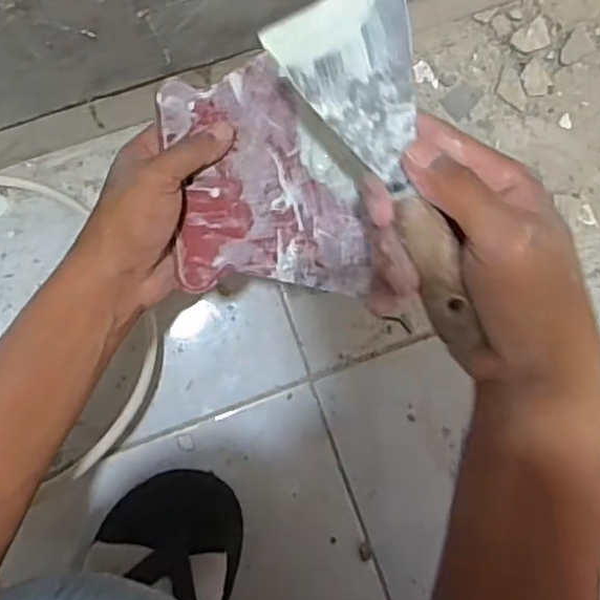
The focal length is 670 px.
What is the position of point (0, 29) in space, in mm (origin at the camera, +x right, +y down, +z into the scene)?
(-162, -146, 330)

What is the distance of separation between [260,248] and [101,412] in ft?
0.775

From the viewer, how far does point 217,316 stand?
566 millimetres

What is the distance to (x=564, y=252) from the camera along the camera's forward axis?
28.9 cm

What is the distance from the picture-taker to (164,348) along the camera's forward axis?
22.02 inches

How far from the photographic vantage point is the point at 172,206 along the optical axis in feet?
1.236

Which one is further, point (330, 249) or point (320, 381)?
point (320, 381)

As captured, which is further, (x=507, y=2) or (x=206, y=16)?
(x=507, y=2)

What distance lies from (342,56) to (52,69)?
0.664 feet

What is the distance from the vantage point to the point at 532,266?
10.89 inches

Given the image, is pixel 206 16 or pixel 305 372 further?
pixel 305 372

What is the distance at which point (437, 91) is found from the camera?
0.584 metres

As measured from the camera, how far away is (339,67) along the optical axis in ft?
0.999

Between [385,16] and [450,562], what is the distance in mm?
258

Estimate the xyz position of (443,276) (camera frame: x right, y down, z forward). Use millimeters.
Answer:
(63, -13, 305)

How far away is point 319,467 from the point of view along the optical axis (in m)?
0.570

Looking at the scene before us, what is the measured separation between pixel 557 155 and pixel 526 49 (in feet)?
0.326

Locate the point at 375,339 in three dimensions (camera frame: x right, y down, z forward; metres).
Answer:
(0.060, 0.028, 0.572)

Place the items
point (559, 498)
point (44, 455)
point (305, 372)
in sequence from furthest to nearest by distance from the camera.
point (305, 372) → point (44, 455) → point (559, 498)

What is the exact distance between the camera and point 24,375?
0.359m

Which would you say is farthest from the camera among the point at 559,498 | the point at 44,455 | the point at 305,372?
the point at 305,372

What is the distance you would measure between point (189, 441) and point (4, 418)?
218mm

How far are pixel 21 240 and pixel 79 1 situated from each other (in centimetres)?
27.2
